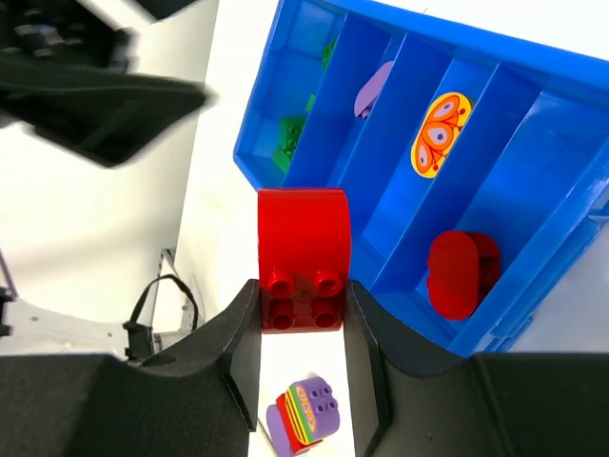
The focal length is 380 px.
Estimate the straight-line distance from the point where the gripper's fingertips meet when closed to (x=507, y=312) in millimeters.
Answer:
112

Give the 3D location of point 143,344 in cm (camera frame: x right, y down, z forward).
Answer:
(-28.6, 18.9, 63.2)

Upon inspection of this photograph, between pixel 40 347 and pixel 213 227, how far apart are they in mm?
323

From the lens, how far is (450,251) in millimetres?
264

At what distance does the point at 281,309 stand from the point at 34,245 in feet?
3.071

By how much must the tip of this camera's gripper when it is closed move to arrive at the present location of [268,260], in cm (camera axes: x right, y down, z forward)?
(-1.2, -1.2, -2.2)

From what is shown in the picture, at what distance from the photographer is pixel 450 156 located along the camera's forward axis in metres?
0.243

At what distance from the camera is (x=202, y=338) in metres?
0.085

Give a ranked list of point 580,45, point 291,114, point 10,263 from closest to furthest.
1. point 580,45
2. point 291,114
3. point 10,263

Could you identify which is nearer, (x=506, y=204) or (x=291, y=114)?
(x=506, y=204)

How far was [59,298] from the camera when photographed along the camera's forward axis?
90.1 cm

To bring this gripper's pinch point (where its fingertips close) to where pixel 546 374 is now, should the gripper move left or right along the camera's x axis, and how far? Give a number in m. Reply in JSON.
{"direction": "right", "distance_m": 0.024}

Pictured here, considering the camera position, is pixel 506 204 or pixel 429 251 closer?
pixel 506 204

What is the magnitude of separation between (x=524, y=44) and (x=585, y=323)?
6.58 inches

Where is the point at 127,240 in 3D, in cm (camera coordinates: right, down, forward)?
(-45.8, 1.8, 92.5)

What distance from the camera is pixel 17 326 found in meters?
0.461

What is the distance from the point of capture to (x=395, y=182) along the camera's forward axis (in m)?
0.349

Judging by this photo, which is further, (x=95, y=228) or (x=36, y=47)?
(x=95, y=228)

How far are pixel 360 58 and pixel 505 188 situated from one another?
0.187 m

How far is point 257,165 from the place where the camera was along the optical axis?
0.438 meters

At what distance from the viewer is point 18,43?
20.8cm

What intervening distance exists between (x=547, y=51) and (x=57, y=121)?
250 millimetres

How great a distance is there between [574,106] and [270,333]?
0.247 m

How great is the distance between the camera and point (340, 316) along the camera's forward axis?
4.01 inches

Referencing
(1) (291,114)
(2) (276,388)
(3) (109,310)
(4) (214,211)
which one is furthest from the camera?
(3) (109,310)

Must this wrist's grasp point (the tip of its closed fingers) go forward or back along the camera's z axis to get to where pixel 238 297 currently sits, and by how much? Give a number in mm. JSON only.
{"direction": "back", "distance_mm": 27}

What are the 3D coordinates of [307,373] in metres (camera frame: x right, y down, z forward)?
(-0.004, 0.170, 0.453)
